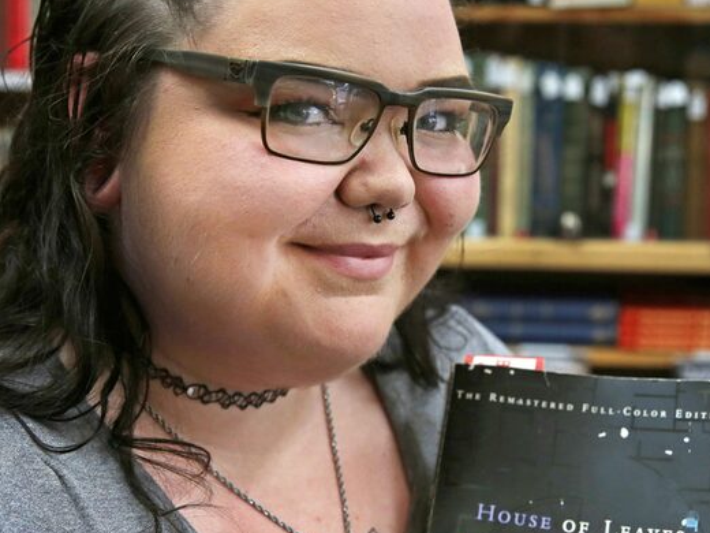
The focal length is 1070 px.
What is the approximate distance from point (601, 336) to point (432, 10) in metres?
1.61

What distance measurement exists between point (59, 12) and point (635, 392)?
0.60 meters

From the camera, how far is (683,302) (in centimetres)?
233

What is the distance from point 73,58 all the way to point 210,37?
0.14 meters

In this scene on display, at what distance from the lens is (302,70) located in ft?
2.59

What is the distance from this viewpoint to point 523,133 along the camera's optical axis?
2.33 meters

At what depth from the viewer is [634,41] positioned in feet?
7.58

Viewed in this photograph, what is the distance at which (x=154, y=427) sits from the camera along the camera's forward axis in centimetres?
93

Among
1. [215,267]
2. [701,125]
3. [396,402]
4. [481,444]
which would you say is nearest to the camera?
[215,267]

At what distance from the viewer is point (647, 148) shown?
2.31 m

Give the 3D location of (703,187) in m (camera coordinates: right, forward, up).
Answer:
(0.76, 2.29, 0.17)

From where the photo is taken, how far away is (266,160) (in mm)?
795

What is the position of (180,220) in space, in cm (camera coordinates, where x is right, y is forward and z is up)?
(-13, 80, 3)

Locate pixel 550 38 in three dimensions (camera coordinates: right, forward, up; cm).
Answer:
(43, 232, 50)

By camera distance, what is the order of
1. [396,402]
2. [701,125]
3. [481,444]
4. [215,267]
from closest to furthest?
[215,267]
[481,444]
[396,402]
[701,125]

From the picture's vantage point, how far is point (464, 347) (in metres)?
1.26

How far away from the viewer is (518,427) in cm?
96

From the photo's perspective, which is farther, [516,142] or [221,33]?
[516,142]

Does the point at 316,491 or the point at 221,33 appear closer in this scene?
the point at 221,33

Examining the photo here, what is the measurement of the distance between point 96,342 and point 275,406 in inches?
7.0

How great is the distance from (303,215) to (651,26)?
1717mm

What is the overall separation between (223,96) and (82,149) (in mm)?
149

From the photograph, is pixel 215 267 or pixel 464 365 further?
pixel 464 365
